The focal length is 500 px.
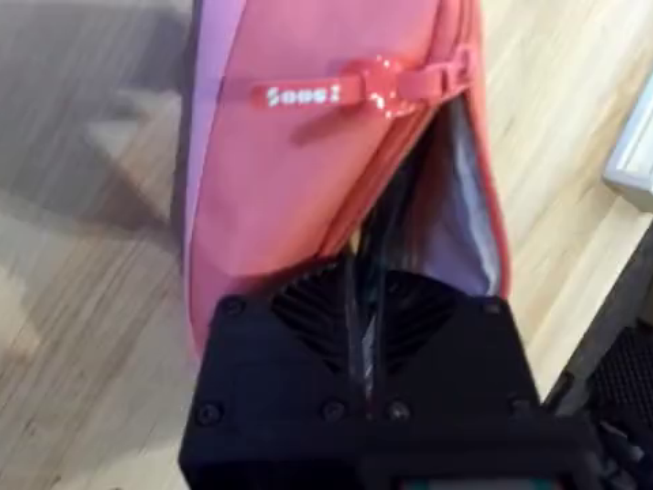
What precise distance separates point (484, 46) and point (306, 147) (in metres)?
0.170

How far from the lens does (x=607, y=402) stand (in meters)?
2.600

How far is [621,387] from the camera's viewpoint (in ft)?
8.533

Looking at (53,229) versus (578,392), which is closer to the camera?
(53,229)

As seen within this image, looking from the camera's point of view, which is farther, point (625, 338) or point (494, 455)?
point (625, 338)

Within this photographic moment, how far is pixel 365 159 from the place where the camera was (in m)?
0.189

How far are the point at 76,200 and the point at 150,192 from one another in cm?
2.7

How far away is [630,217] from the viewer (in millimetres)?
444

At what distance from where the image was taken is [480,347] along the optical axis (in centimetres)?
14.2

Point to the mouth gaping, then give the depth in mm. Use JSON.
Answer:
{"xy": [444, 204], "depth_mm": 190}

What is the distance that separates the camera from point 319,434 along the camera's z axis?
115mm

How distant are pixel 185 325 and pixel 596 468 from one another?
18.7 cm

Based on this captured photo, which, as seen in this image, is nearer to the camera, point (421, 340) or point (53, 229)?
point (421, 340)

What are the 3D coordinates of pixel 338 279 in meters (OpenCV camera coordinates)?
(0.004, 0.012, 0.176)

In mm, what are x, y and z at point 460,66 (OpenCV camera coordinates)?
(43, -57, 155)

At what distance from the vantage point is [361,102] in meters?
0.156

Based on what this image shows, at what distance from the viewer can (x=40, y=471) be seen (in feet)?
0.761

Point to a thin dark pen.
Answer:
[362, 271]

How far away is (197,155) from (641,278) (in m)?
3.052
